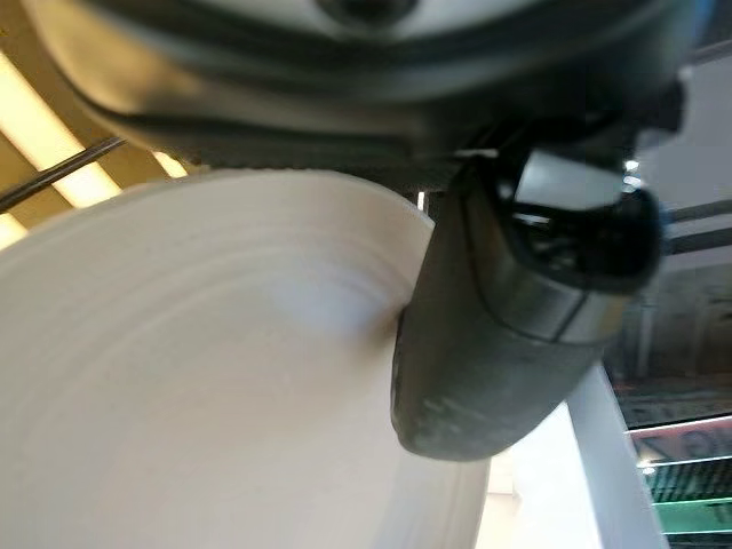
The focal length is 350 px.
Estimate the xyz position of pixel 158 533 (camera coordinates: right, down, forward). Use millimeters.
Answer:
(-59, 65, 92)

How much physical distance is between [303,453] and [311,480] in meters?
0.012

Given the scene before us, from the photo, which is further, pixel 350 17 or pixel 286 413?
pixel 286 413

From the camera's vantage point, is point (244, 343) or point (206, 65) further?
point (244, 343)

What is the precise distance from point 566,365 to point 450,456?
49 mm

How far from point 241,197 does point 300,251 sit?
21 mm

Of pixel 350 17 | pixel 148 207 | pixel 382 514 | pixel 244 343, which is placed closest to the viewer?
pixel 350 17

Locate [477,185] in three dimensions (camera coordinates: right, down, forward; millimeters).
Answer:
(15, -16, 52)

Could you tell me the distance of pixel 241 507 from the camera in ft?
0.335

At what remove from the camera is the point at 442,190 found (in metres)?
0.071

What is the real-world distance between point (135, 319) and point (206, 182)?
3.8 centimetres

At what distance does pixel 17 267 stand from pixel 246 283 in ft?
0.137

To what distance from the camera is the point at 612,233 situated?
5.1 centimetres

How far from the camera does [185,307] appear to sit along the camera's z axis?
0.085 m

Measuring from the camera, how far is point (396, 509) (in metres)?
0.145

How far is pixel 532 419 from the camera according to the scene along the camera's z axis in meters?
0.077

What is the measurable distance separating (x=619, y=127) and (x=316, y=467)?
0.125 meters

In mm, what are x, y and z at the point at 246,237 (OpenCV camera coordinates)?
(-32, -12, 82)

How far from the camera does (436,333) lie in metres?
0.068

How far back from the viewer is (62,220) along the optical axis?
0.063m

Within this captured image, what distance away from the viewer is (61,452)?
7.8cm

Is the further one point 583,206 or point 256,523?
point 256,523

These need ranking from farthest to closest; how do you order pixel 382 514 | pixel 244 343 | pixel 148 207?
pixel 382 514 > pixel 244 343 > pixel 148 207
